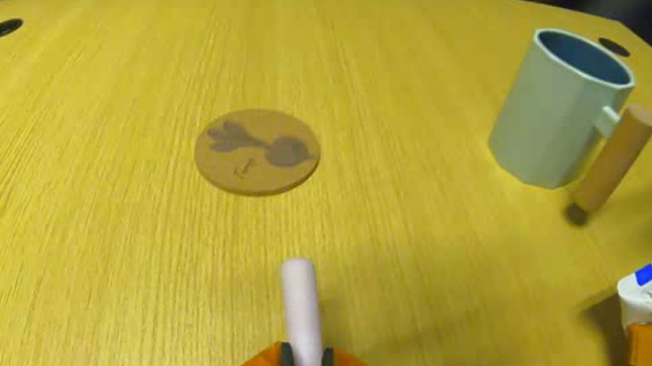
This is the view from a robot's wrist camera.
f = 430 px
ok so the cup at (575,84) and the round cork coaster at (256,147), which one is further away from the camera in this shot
the round cork coaster
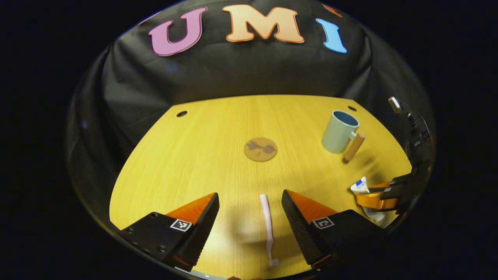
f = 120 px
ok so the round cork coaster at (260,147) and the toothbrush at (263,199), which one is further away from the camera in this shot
the round cork coaster
